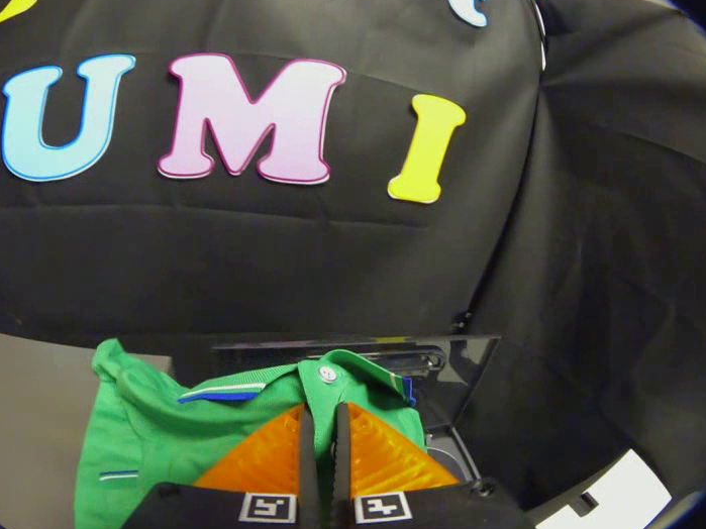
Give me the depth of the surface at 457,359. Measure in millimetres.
410 mm
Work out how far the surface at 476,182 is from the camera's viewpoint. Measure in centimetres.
81.3 cm
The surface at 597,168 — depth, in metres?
0.648 m
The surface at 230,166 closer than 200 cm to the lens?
Yes
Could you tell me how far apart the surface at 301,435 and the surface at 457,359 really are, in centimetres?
35.1 cm
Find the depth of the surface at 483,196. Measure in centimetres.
84.0 cm
